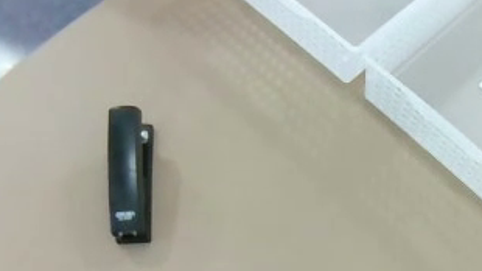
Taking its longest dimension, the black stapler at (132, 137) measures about 12.0 centimetres.
